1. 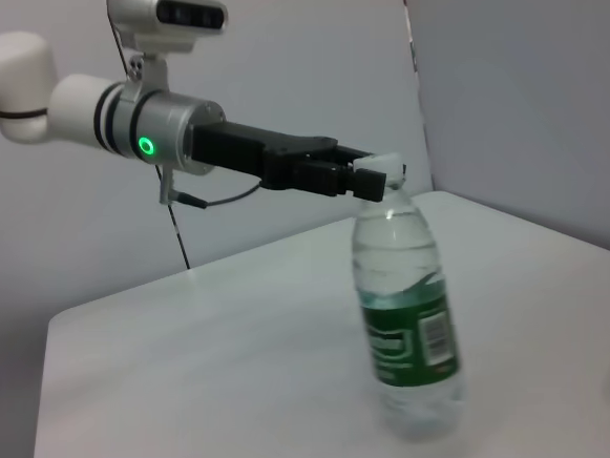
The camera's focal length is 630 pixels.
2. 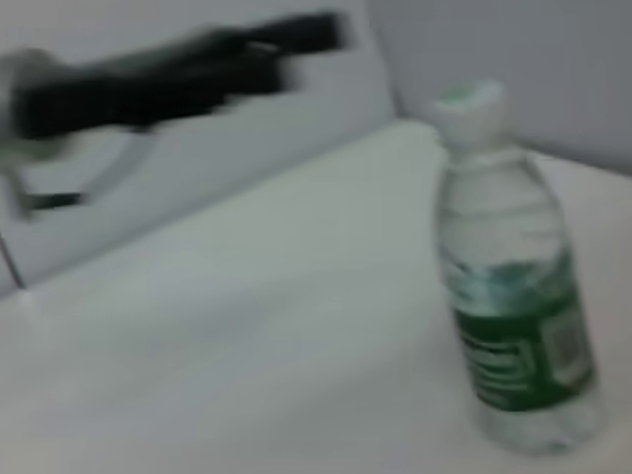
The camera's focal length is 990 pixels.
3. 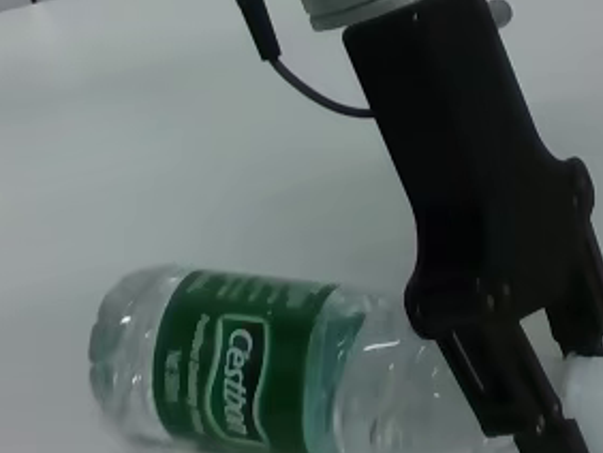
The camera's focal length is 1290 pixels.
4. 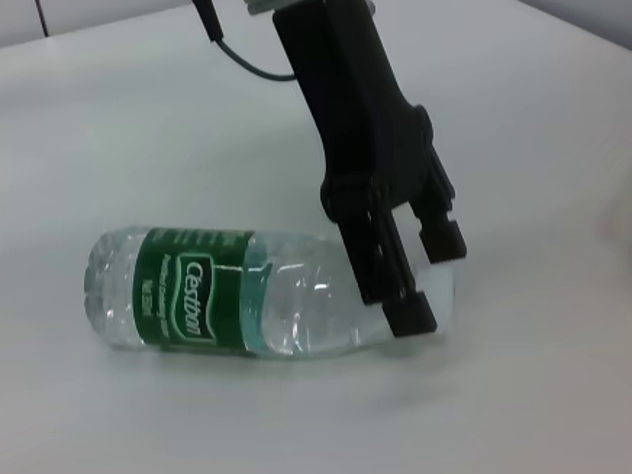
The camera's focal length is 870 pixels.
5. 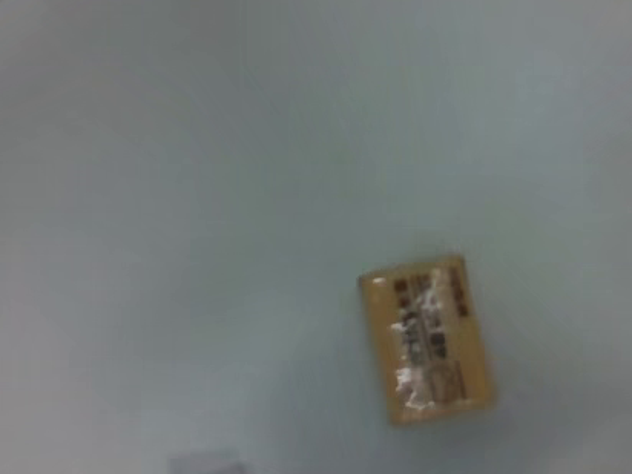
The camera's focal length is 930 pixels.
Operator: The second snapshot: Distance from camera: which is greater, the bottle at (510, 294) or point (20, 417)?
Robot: Point (20, 417).
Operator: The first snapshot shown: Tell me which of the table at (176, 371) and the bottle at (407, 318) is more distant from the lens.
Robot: The table.
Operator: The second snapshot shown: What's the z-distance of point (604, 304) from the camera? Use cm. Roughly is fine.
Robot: 58 cm.
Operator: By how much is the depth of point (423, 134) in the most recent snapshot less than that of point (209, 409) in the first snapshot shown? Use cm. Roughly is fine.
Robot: 36 cm.
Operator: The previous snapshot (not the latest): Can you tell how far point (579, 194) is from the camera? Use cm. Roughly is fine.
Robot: 54 cm.
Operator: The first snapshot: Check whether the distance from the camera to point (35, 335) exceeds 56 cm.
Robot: Yes.
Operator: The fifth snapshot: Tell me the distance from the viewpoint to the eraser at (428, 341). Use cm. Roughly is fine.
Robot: 19 cm.
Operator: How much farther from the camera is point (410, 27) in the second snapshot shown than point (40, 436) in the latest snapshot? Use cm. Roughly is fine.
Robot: 71 cm.
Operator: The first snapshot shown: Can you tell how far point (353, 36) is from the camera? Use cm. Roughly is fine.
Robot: 90 cm.
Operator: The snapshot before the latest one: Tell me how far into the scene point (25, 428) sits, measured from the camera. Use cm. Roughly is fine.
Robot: 41 cm.
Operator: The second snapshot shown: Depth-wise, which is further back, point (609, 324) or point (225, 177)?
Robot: Point (225, 177).
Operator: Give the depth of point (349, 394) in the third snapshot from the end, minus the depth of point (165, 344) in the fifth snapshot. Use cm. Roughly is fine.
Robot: 20 cm.
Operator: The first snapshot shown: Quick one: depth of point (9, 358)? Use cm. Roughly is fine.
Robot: 86 cm.
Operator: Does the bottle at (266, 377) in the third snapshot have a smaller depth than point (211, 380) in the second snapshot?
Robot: Yes.
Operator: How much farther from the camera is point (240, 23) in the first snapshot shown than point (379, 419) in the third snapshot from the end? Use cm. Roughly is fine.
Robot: 44 cm.
